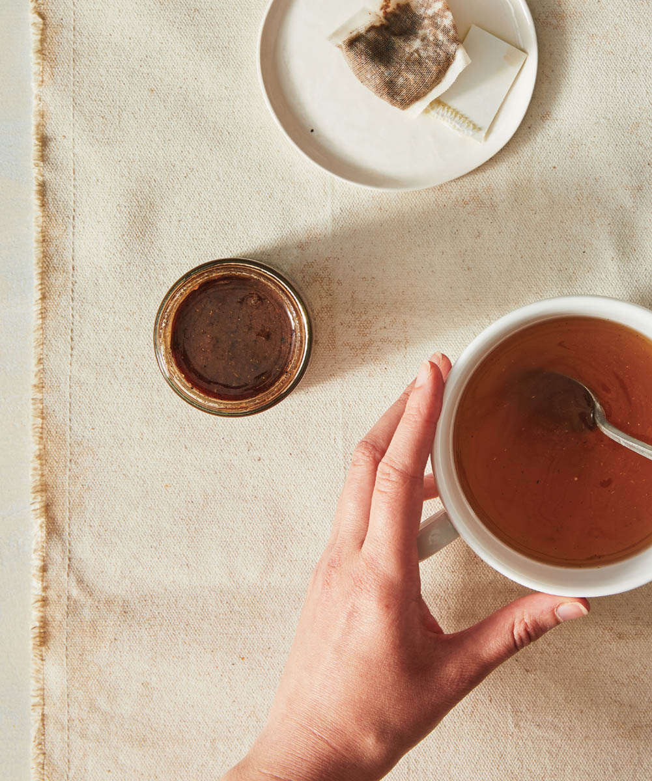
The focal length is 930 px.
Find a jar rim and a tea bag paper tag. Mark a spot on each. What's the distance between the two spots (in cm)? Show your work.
Jar rim: at (194, 284), depth ≈ 37.5 cm
Tea bag paper tag: at (479, 85), depth ≈ 36.6 cm
Gap across the image ≈ 13.8 cm
Depth gap = 37.5 - 36.6 = 0.9 cm
Straight-line distance = √(gap across the image² + depth gap²) = √(13.8² + 0.9²) = 13.8 cm
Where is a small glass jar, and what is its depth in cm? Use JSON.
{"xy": [232, 337], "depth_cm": 37.8}
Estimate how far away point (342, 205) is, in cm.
38.1
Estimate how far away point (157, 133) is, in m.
0.384
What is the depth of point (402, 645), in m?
0.313
